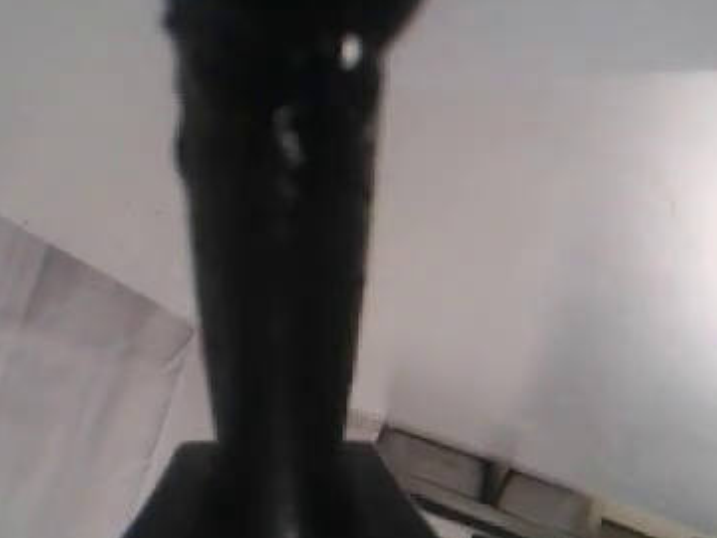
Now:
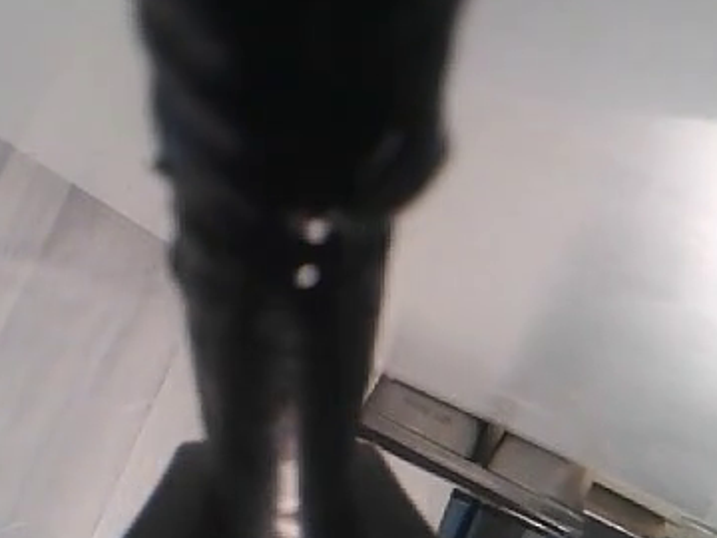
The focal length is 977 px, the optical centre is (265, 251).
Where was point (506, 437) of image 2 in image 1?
[511, 474]
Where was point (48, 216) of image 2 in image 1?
[32, 282]
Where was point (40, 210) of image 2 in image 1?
[24, 277]
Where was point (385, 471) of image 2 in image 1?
on the gripper
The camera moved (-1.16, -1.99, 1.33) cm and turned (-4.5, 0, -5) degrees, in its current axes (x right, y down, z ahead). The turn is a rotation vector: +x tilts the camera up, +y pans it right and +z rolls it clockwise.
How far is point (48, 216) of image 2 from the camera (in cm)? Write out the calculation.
In image 1: (32, 282)
Lens distortion: small
With the camera's turn undone = (32, 282) rotated by (4.5, 0, 5) degrees = (33, 185)
Parallax in y = 185 - 216 = -31 px
Pixels from centre = 185 - 251 = -66 px
Depth = (focal length * move down - pixels from centre * move ahead) / parallax = (977 * (-1.99) - (-66) * 1.33) / (-31) = (-1944.23 - (-87.78)) / (-31) = -1856.45 / (-31) = 59.9 cm
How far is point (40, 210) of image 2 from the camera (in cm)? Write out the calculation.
In image 1: (24, 277)
Lens distortion: small
With the camera's turn undone = (24, 277) rotated by (4.5, 0, 5) degrees = (26, 179)
Parallax in y = 179 - 210 = -31 px
Pixels from centre = 179 - 251 = -72 px
Depth = (focal length * move down - pixels from centre * move ahead) / parallax = (977 * (-1.99) - (-72) * 1.33) / (-31) = (-1944.23 - (-95.76)) / (-31) = -1848.47 / (-31) = 59.6 cm
